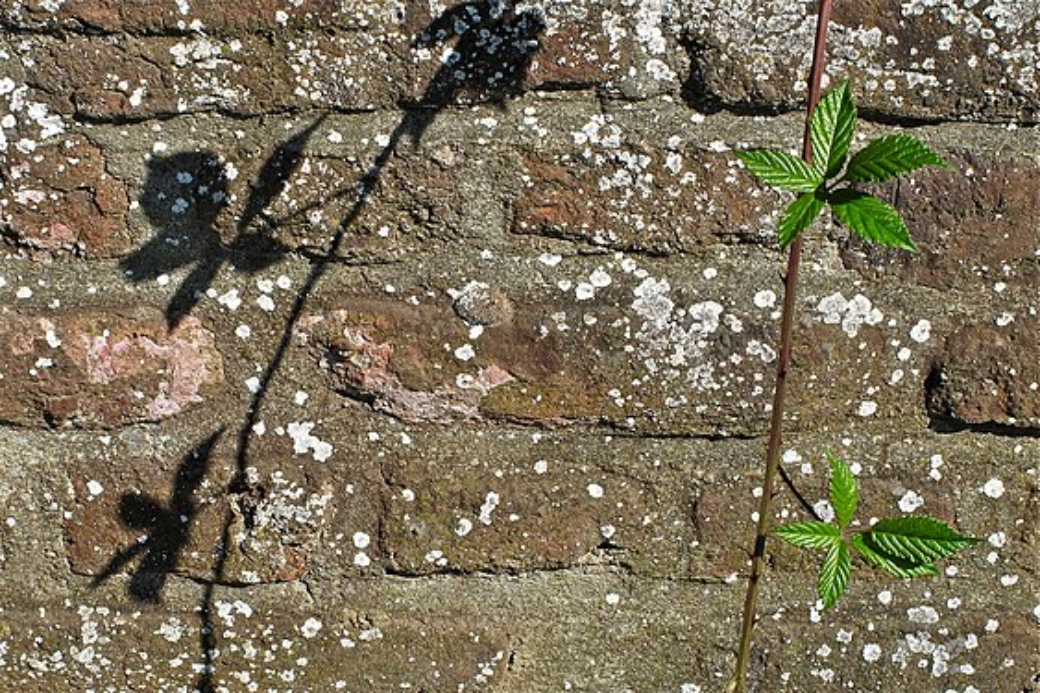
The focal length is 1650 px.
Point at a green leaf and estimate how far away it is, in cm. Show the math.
Location: (919, 538)
Endpoints: (869, 533), (976, 542)
Span in pixels = √((976 - 869)² + (542 - 533)²) = 107 px
Physical span ≈ 8.0 cm
Distance from the camera = focal length × physical span / span in pixels = 1650 × 8.0 / 107 = 123.4 cm
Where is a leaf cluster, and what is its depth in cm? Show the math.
Location: (837, 183)
Endpoints: (737, 156), (944, 167)
Span in pixels = √((944 - 737)² + (167 - 156)²) = 207 px
Physical span ≈ 14.5 cm
Distance from the camera = focal length × physical span / span in pixels = 1650 × 14.5 / 207 = 115.6 cm
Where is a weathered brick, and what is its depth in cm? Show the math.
Location: (640, 196)
Endpoints: (525, 187), (774, 206)
Span in pixels = √((774 - 525)² + (206 - 187)²) = 250 px
Physical span ≈ 20.6 cm
Distance from the camera = focal length × physical span / span in pixels = 1650 × 20.6 / 250 = 136.0 cm
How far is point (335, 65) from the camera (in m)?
1.333
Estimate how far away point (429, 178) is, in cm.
135.6
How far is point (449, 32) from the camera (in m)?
1.331
